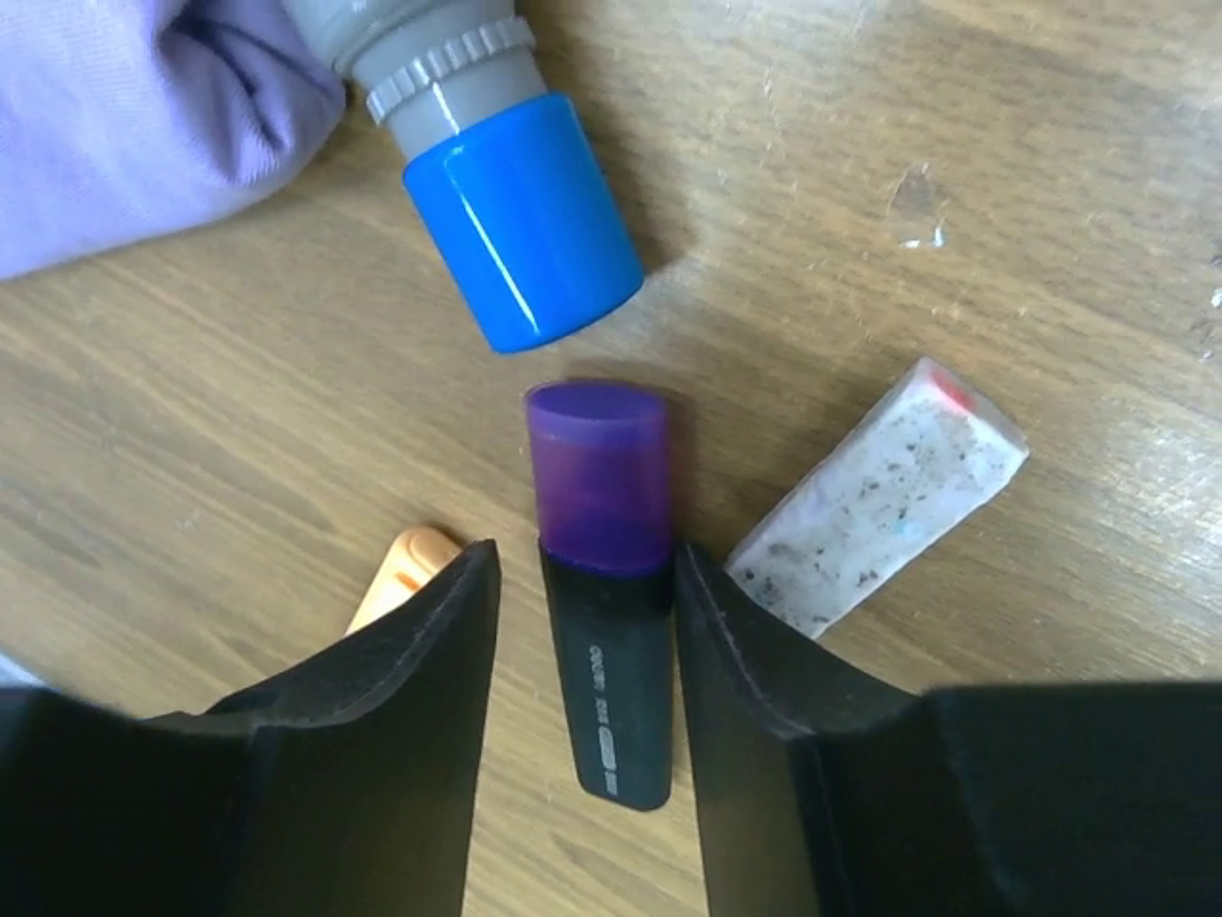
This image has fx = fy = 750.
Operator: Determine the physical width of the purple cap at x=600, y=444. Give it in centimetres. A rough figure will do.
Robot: About 2 cm
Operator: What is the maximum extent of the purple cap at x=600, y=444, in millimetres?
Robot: About 33 mm
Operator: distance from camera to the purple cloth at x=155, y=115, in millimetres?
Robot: About 103 mm
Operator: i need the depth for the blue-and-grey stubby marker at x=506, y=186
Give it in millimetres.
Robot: About 102 mm
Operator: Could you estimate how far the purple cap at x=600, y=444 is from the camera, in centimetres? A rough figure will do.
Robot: About 12 cm
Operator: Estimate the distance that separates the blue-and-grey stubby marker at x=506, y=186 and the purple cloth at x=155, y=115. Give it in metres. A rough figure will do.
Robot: About 0.05 m
